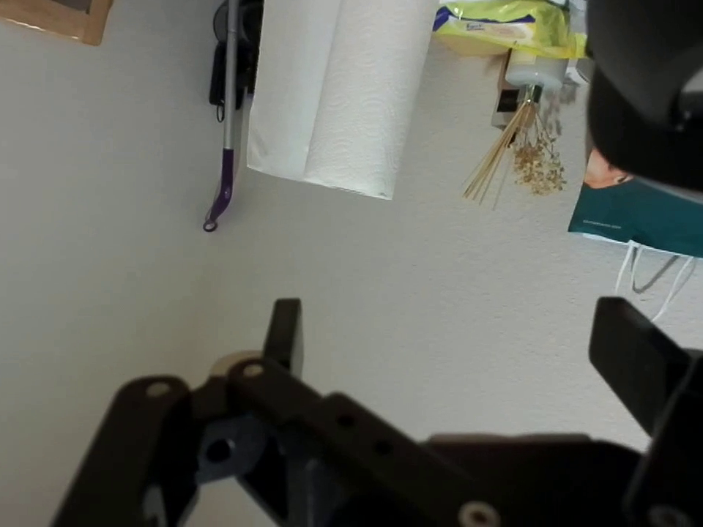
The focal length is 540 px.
Could you estimate how far pixel [442, 466] is from the camera? I need it in cm. Answer in a sentence. Answer: From the viewpoint of this photo, pixel [442, 466] is 7.8 centimetres away.
Could you estimate how far pixel [344, 297] is from the camera? I need it in cm. Answer in a sentence. Answer: From the viewpoint of this photo, pixel [344, 297] is 109.1 centimetres away.
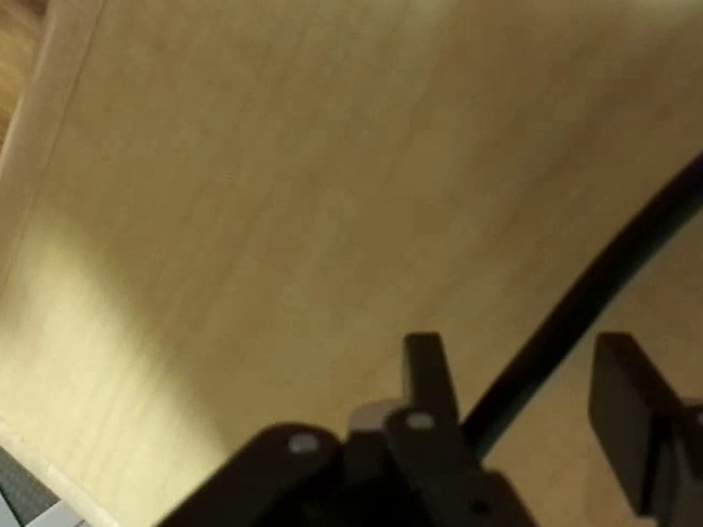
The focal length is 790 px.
Could you estimate how far pixel [337, 190] is from the camera? I need it in cm. Answer in a sentence. Answer: From the viewpoint of this photo, pixel [337, 190] is 20.5 centimetres away.
Could you estimate how far pixel [586, 193] is from the camera? I need it in cm. Answer in a sentence. Answer: From the viewpoint of this photo, pixel [586, 193] is 17.8 centimetres away.
